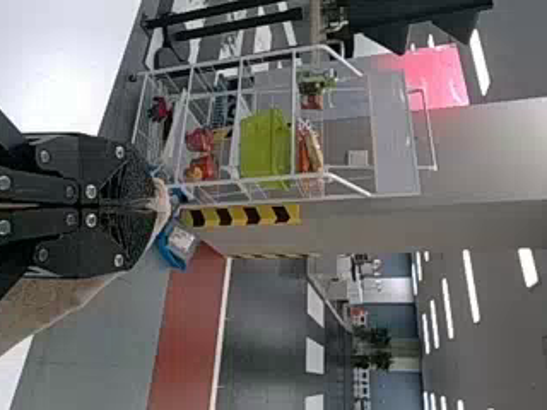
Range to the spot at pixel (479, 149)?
2.09 m.
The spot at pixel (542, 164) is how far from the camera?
1.96 m.
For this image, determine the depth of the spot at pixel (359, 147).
2.34 m.
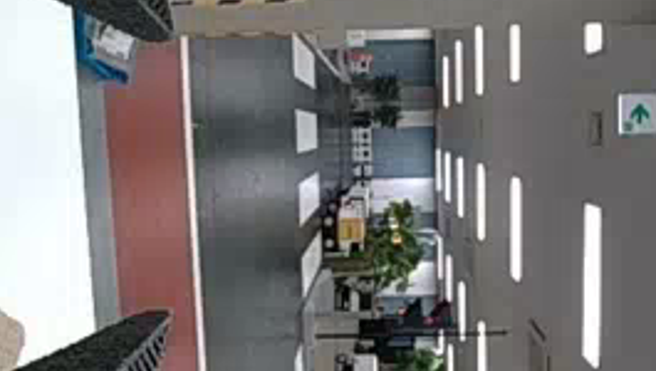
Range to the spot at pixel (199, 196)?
3.29 m.
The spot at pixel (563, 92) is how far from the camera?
4.60 m.
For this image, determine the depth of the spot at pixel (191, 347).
3.09 m.
